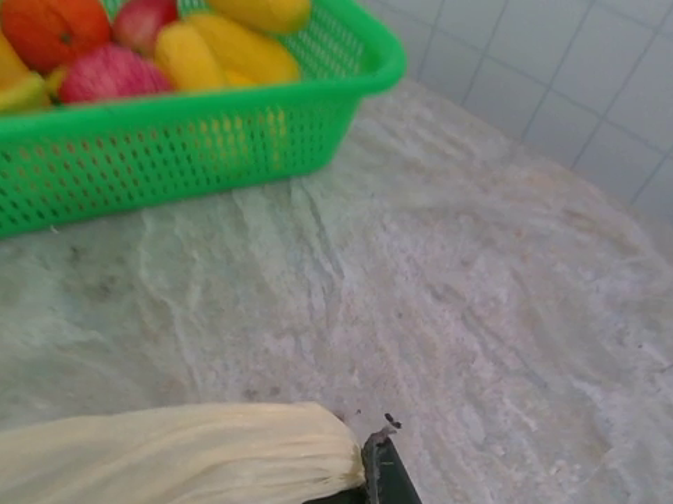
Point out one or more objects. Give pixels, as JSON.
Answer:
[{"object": "plastic bag", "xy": [117, 485]}]

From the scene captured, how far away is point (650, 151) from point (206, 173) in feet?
1.413

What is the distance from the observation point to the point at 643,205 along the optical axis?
556mm

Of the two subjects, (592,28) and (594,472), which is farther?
(592,28)

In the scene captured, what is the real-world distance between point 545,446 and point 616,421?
0.183ft

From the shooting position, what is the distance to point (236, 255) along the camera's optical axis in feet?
1.162

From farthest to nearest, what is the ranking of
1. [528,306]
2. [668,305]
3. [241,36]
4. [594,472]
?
[241,36], [668,305], [528,306], [594,472]

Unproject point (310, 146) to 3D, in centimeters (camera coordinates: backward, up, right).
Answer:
(-38.7, 7.3, -1.8)

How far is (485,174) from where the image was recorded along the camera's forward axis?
475 millimetres

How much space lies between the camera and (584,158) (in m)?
0.574

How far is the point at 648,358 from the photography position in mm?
356

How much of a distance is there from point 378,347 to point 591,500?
0.140 metres

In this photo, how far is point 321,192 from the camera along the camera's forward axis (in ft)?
1.357

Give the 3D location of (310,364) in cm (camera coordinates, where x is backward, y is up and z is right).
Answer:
(-30.6, -6.3, -1.5)

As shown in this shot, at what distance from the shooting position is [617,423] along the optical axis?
1.031 ft

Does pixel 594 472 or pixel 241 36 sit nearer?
pixel 594 472

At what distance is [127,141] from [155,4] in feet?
0.638

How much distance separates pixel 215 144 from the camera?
0.338m
